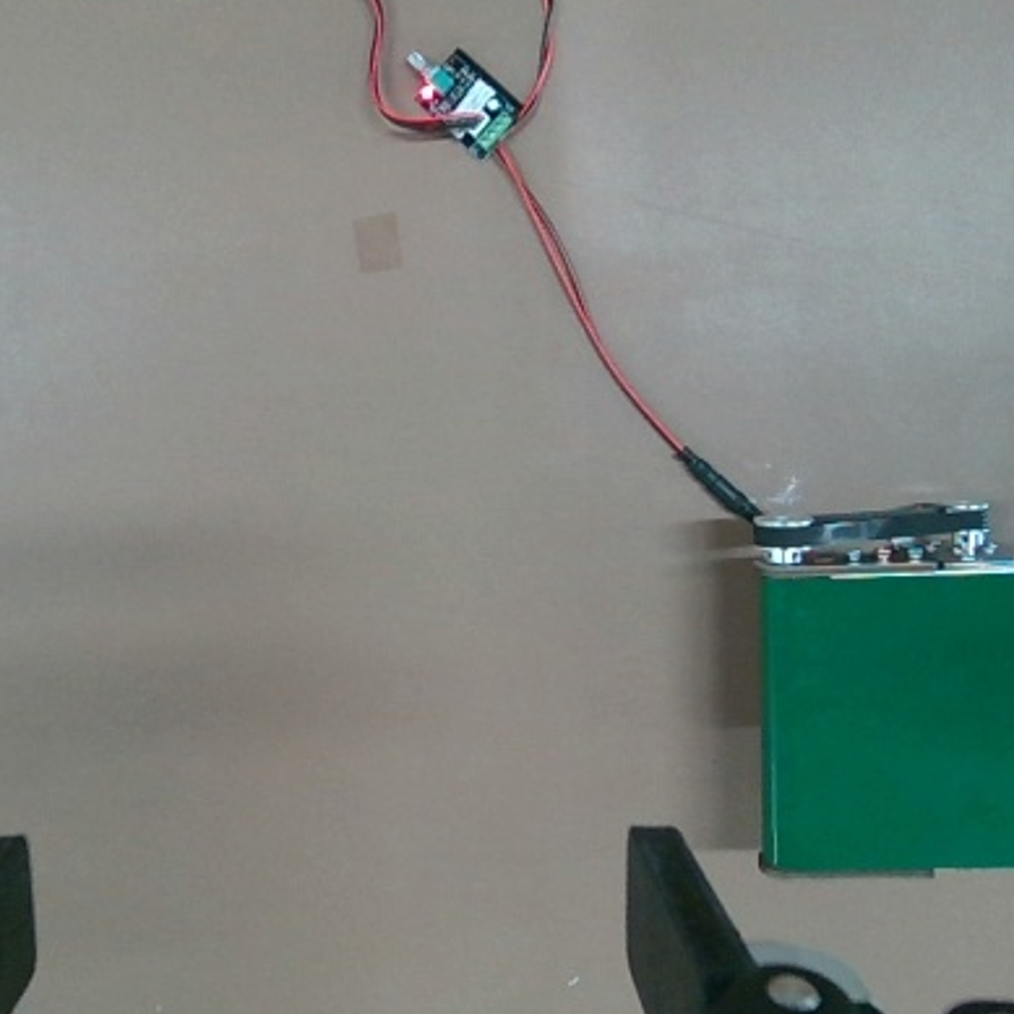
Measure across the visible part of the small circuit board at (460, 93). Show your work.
True span ≈ 5.4 cm
Edges: (433, 66), (505, 138)
Span in the image = √((505 - 433)² + (138 - 66)²) = 102 px
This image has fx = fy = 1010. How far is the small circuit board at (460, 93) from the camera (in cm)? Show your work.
Distance from the camera = focal length × true span / span in the image = 1010 × 5.4 / 102 = 53.5 cm
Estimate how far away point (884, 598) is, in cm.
48.2
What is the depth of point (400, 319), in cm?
55.4
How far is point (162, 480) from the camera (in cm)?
57.3
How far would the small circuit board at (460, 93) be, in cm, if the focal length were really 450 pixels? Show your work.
Distance from the camera = focal length × true span / span in the image = 450 × 5.4 / 102 = 23.8 cm
